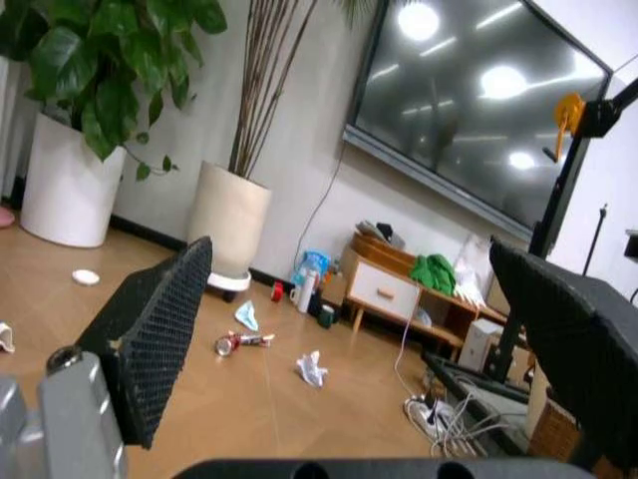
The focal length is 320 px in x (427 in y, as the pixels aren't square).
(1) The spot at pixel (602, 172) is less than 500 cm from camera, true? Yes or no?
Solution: Yes
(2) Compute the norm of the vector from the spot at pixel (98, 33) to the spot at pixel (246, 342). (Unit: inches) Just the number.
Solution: 42.7
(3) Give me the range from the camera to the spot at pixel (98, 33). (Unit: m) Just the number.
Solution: 1.220
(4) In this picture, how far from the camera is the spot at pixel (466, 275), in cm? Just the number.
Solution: 250.1
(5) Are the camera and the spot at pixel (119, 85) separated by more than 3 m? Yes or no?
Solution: No
